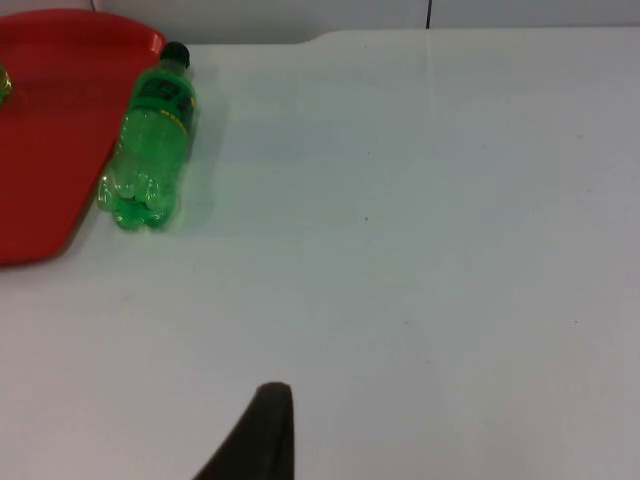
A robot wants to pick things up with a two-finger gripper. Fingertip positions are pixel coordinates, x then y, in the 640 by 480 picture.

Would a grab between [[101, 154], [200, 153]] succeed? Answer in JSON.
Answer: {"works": true}

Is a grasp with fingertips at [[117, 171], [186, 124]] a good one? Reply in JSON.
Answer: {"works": false, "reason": "too_narrow"}

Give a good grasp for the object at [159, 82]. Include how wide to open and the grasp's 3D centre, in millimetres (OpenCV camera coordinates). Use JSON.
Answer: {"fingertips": [[110, 143], [197, 151]], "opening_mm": 83, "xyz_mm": [-151, -101, 561]}

